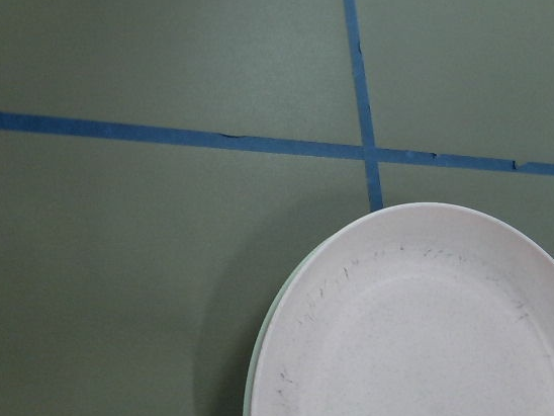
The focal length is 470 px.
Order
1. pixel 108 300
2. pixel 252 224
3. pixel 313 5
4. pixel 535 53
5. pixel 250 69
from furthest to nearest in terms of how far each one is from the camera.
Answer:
pixel 535 53 > pixel 313 5 > pixel 250 69 > pixel 252 224 > pixel 108 300

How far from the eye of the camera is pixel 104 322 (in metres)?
0.232

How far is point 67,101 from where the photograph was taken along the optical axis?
0.256m

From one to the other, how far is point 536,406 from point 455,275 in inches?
3.54

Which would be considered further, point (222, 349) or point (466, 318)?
point (466, 318)

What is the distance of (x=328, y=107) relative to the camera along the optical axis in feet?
1.031

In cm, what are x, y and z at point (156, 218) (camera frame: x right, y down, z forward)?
(-6.6, 0.5, 25.4)

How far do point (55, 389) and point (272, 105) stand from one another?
0.650ft

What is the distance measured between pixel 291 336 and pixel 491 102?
251 mm

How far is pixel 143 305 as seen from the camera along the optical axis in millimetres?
240

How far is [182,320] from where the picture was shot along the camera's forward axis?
0.801ft

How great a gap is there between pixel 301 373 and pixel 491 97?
26.2 centimetres

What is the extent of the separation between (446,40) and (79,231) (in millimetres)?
302

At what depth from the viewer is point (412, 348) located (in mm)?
267

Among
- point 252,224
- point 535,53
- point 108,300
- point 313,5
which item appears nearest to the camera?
point 108,300

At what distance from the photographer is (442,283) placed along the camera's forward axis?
28.3 cm

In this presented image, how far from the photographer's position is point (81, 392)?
0.724ft

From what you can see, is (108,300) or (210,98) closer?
(108,300)

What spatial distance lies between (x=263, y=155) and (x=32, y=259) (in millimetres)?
138

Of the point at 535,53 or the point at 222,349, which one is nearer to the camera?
the point at 222,349

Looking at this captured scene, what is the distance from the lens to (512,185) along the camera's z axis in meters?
0.348

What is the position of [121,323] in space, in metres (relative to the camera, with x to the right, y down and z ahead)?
(-0.078, 0.058, 0.234)

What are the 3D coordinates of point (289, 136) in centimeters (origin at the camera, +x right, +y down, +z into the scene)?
(0.8, -4.6, 29.8)
